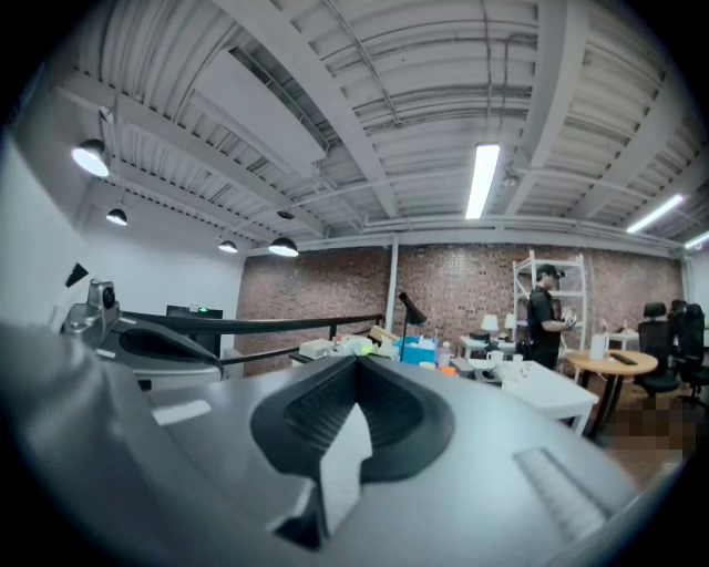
farther target (pixel <269, 151>, pixel <228, 269>):
pixel <228, 269>
pixel <273, 311> distance from viewpoint (cm):
440
camera range to pixel <212, 327> (cm):
67
lens-to-pixel <400, 316> distance (cm):
291
camera range to pixel <420, 204> (cm):
275
